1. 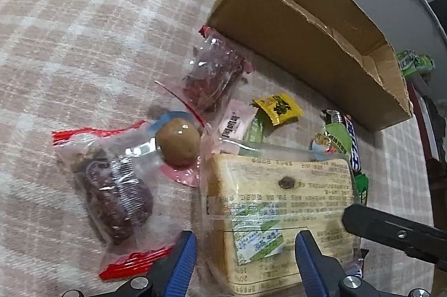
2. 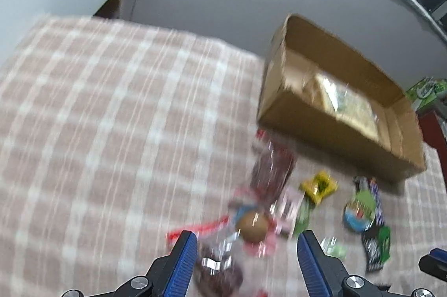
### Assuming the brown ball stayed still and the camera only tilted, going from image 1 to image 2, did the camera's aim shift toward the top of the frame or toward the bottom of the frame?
Toward the top of the frame

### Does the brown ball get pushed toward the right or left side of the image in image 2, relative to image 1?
Right

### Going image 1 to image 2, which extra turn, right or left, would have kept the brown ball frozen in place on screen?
Right

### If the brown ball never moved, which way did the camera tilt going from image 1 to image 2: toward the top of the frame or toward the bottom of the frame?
Toward the top of the frame

